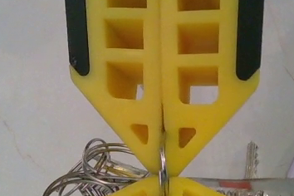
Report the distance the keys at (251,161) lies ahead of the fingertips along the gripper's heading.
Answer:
11.9 cm
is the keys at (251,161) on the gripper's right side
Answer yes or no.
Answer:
yes
